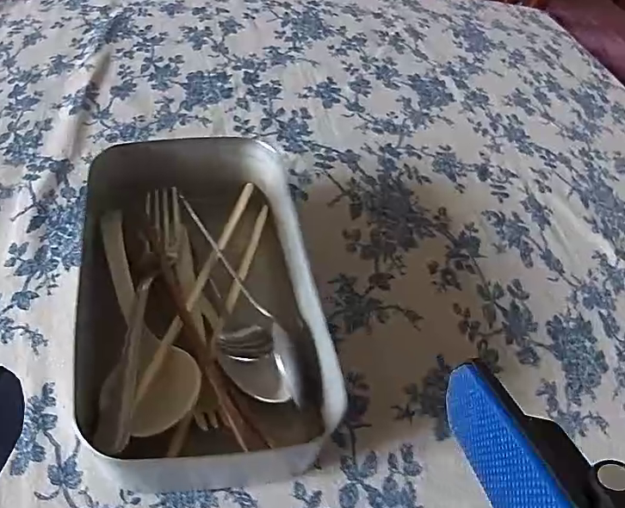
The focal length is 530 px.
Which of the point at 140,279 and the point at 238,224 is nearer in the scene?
the point at 140,279

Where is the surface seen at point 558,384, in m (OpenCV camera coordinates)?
(0.163, 0.086, 0.316)

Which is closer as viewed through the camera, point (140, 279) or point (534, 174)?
point (140, 279)

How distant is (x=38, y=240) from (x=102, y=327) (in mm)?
98

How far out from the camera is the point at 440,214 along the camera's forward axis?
1.319ft

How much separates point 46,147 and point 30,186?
4.9cm

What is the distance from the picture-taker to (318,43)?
55.8 cm

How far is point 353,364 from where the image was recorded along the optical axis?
0.31 metres

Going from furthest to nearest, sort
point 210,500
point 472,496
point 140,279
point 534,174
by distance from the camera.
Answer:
1. point 534,174
2. point 140,279
3. point 472,496
4. point 210,500

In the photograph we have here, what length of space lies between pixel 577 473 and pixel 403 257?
11.42 inches

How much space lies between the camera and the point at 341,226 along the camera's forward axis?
378 millimetres

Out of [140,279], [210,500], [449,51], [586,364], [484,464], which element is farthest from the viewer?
[449,51]

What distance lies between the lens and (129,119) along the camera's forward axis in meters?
0.42

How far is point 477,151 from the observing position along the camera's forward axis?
465 mm

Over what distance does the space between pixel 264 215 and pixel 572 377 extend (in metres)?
0.24

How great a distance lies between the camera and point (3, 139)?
1.272 ft

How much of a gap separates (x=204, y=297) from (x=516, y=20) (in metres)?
0.68

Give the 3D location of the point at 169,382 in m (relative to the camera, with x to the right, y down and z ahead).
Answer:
(-0.071, 0.066, 0.256)

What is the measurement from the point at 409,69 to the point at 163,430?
460mm

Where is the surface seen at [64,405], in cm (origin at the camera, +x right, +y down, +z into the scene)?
(-13.2, 8.5, 25.7)

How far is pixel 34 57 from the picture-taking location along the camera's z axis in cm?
47.8

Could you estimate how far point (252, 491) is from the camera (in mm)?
248
